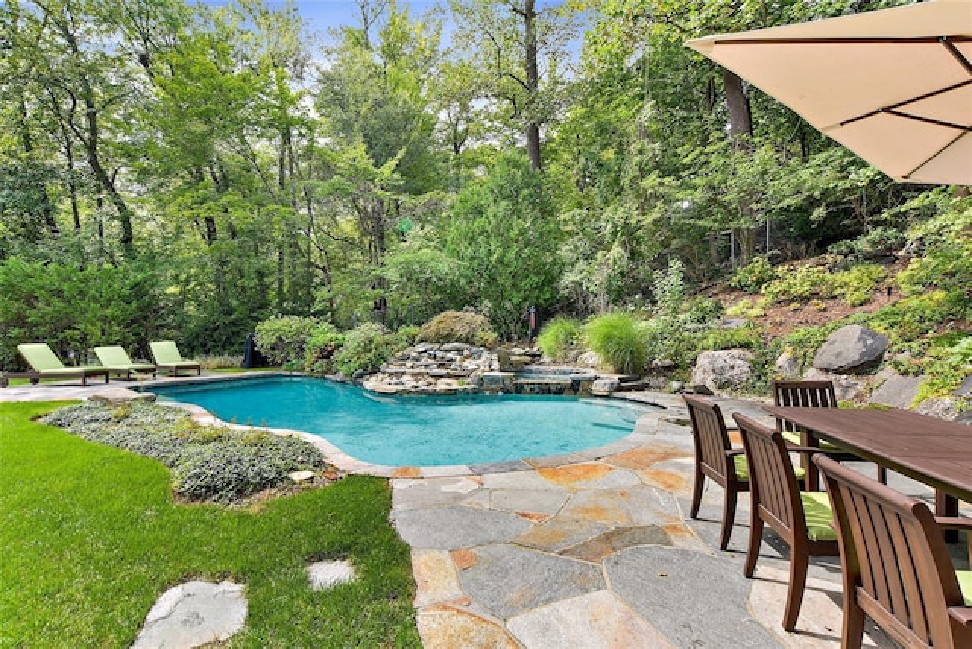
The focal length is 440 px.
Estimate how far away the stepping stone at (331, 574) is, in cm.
214.3
